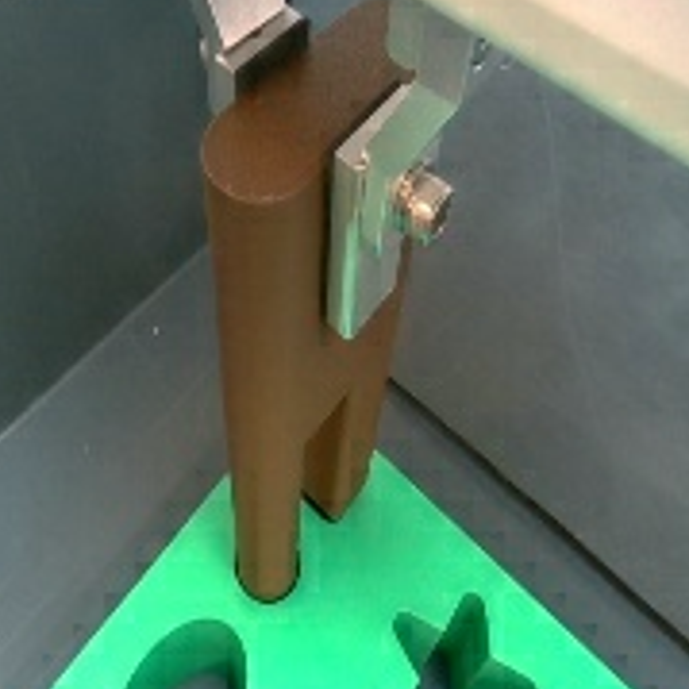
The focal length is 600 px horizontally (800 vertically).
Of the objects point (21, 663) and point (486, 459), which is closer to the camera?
point (21, 663)

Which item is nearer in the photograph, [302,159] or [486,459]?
[302,159]

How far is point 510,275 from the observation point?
1.084ft

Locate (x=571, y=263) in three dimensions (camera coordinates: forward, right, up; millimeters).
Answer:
(320, 114, 30)

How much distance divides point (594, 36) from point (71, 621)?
0.268m

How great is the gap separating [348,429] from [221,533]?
7.4cm

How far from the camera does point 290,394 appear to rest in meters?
0.148

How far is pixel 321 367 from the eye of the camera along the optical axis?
0.156 m

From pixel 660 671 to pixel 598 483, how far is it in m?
0.072

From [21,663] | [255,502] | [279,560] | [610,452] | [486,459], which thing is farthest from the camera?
[486,459]

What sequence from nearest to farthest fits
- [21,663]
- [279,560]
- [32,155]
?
[279,560], [21,663], [32,155]

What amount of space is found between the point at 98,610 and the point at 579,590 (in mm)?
237

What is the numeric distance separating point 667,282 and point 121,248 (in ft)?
0.926

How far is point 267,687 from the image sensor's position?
0.213 meters

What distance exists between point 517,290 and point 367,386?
16.3cm

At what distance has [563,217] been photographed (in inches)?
12.66

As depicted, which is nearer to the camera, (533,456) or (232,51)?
(232,51)

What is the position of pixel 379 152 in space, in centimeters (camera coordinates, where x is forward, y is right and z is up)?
(11.1, 0.6, 2.6)

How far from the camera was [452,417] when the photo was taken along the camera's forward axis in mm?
341

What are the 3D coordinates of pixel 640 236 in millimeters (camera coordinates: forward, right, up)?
(310, 143, 39)

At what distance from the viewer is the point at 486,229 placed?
334 millimetres

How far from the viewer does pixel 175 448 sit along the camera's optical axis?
0.311 m

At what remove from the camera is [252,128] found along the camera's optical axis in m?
0.118
